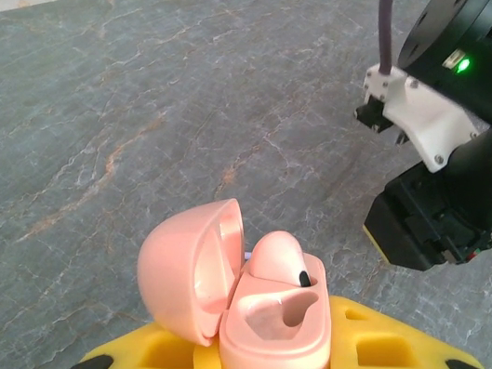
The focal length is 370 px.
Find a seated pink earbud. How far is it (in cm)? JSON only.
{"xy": [278, 256], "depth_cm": 8.1}
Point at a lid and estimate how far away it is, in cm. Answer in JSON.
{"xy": [191, 257], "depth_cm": 6.3}
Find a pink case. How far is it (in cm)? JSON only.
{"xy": [201, 293], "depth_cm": 6.7}
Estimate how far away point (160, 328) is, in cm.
7.0
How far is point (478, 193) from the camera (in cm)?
20.4
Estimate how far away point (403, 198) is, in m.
0.223
